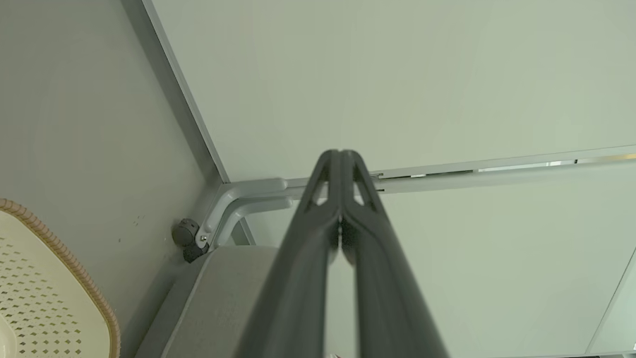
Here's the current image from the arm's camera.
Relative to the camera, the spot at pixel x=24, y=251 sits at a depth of 0.398 m.
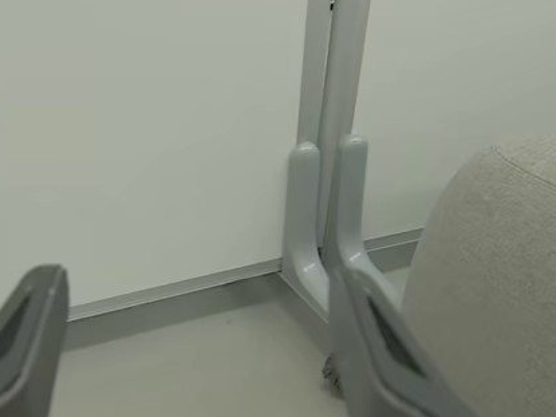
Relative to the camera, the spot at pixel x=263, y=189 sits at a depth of 0.794 m.
